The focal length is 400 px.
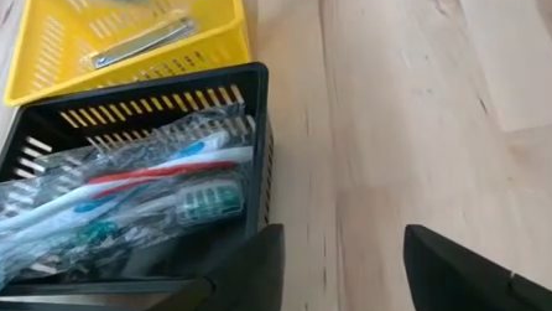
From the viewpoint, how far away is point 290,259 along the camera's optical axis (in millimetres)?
208

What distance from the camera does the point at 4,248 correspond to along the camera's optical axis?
0.186 metres

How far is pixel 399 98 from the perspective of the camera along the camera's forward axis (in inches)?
9.23

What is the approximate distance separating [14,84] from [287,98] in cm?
16.5

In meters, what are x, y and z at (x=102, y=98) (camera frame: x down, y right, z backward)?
(-0.032, -0.098, -0.238)

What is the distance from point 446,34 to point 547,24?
0.058m

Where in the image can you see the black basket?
[251, 110]

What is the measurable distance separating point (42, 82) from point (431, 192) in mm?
253

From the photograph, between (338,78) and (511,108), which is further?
(338,78)

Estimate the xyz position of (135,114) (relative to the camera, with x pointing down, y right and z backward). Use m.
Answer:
(-0.024, -0.082, -0.245)

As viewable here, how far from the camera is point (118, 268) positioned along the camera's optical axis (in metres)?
0.221

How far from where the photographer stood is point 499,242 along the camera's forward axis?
18.0 cm

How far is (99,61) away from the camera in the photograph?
0.316 m

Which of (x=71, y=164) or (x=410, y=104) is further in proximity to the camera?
(x=410, y=104)

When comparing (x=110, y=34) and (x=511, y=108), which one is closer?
(x=511, y=108)

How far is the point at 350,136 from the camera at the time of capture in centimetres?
23.2

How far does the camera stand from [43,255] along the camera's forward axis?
19.4 centimetres

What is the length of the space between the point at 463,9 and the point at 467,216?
5.52 inches
